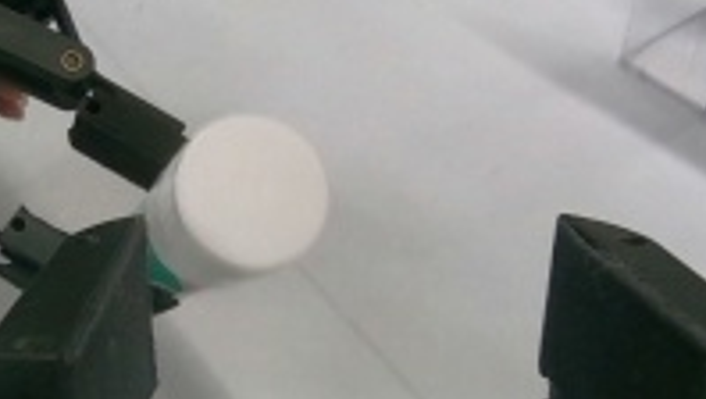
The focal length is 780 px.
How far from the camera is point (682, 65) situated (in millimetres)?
282

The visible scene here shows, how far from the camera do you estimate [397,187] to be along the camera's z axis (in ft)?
0.896

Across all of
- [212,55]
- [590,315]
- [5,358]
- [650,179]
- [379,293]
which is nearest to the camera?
[5,358]

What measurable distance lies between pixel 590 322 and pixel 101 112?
0.122 m

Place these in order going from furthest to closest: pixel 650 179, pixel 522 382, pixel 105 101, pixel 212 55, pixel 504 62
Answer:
pixel 212 55
pixel 504 62
pixel 650 179
pixel 522 382
pixel 105 101

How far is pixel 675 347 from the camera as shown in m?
0.079

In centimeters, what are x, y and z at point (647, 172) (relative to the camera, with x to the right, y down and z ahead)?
(9.7, -0.8, 26.8)

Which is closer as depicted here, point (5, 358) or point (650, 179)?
point (5, 358)

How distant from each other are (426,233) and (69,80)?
0.427 ft

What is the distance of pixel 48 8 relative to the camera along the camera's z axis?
7.02 inches

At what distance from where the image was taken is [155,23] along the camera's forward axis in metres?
0.361

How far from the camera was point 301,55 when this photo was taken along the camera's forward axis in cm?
33.3

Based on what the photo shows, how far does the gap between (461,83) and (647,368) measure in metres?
0.234

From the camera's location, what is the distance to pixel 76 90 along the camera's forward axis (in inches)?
6.76

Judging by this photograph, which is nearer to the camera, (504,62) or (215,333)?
(215,333)

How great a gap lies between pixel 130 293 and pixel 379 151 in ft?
0.674

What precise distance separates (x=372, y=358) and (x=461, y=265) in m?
0.043

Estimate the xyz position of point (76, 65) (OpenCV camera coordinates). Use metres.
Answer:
(-0.062, -0.030, 0.170)

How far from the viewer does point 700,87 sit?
280 mm

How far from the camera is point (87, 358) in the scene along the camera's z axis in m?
0.069

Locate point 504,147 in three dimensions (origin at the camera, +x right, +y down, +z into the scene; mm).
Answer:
(53, -18, 281)

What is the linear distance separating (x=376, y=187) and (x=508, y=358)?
8.0 centimetres

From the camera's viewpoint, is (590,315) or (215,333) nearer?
(590,315)
